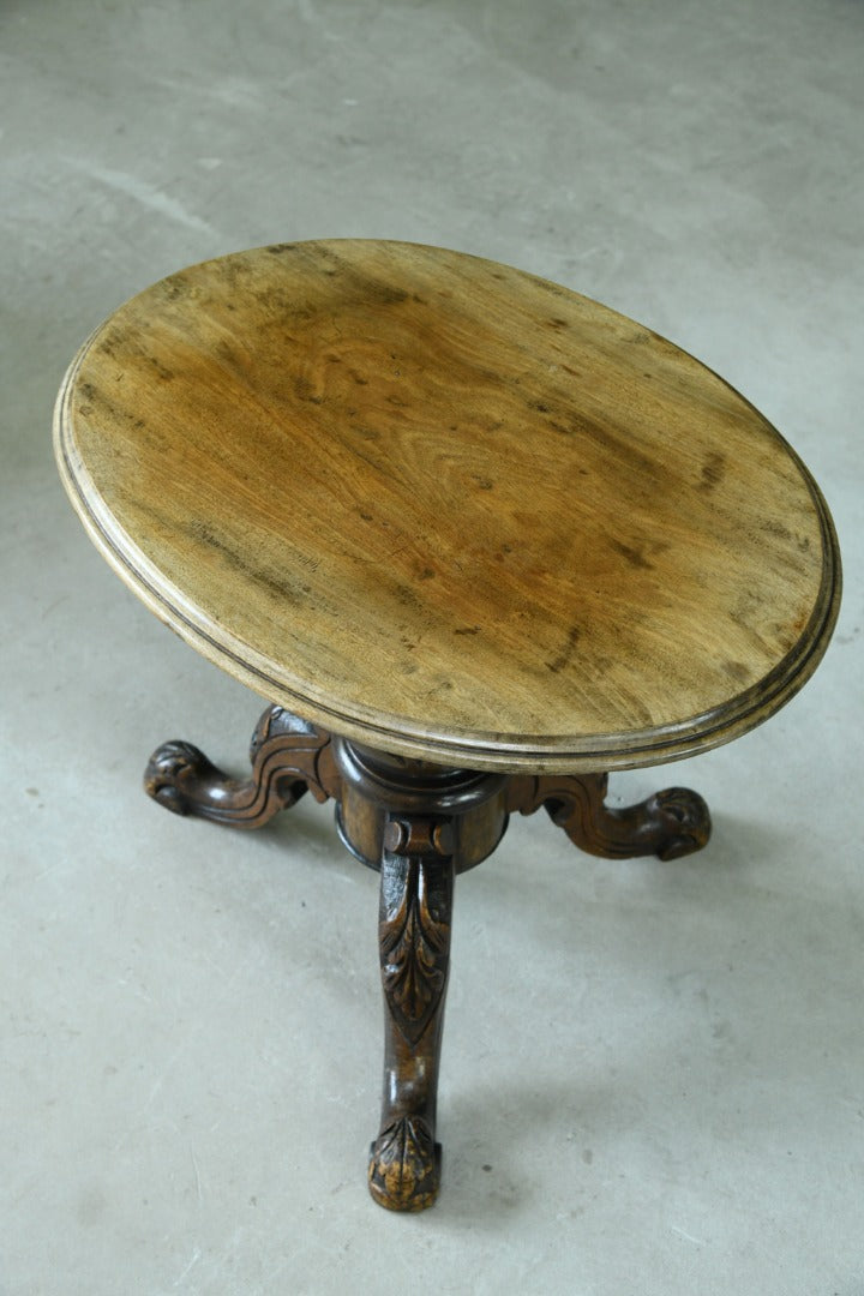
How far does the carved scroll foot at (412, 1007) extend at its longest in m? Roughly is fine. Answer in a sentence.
End to end, the carved scroll foot at (412, 1007) spans about 0.4 m.
